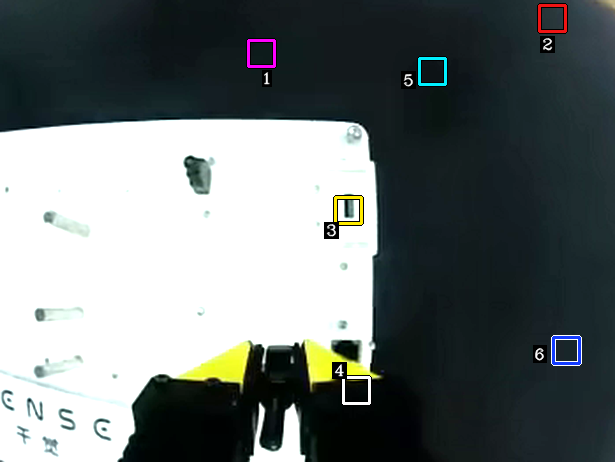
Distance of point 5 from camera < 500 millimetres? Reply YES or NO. YES
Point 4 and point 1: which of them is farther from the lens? point 1
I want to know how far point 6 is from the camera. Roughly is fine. 202 millimetres
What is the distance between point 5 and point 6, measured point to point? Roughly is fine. 217 millimetres
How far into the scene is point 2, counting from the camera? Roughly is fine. 259 millimetres
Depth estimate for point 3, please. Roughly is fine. 186 millimetres
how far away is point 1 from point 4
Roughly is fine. 220 millimetres
